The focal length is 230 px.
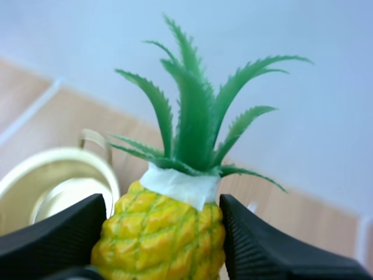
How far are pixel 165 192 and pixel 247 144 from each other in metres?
0.284

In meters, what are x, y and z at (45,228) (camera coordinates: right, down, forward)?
(-0.050, 0.030, 0.078)

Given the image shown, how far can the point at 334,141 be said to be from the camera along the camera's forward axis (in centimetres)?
28.9

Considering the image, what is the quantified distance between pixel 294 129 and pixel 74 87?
17.07 inches

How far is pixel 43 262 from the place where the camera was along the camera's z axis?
73 millimetres

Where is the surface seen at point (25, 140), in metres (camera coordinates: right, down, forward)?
(-0.313, -0.004, 0.430)

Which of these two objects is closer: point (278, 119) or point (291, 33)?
point (291, 33)

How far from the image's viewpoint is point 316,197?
0.387m

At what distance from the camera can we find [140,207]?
94mm

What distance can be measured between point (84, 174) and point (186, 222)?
27.2 cm

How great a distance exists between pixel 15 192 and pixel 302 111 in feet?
1.283

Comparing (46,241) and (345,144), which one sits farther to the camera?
(345,144)

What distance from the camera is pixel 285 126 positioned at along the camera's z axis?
30.2 cm

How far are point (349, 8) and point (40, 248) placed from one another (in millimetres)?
255

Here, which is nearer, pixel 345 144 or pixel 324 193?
pixel 345 144

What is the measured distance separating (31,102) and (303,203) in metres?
0.572

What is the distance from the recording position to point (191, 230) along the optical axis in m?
0.090

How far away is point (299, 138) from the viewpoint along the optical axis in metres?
0.308

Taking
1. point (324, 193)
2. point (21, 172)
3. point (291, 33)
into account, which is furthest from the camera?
point (324, 193)

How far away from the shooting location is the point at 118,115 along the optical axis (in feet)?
1.521

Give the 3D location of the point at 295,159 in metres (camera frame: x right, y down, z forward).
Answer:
(0.165, 0.026, 0.344)

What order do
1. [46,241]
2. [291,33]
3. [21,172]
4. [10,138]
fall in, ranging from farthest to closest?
[10,138] → [21,172] → [291,33] → [46,241]

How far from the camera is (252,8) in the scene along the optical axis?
0.697 feet
